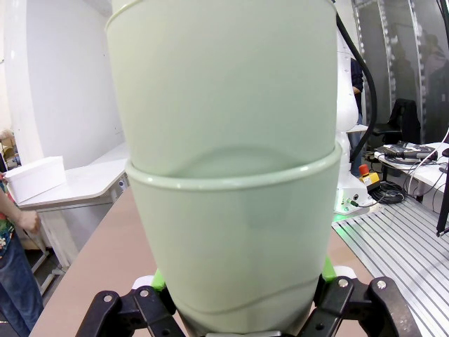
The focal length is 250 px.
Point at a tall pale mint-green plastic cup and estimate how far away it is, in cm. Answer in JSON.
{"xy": [239, 243], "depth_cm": 7.1}
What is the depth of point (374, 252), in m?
0.61
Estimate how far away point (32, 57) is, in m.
1.37
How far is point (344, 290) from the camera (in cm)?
8.8
